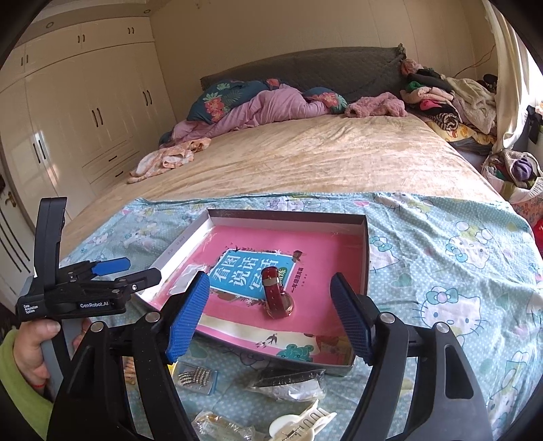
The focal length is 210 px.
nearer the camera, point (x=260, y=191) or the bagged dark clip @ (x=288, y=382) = the bagged dark clip @ (x=288, y=382)
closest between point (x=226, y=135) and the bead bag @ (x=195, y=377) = the bead bag @ (x=195, y=377)
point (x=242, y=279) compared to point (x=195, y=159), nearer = point (x=242, y=279)
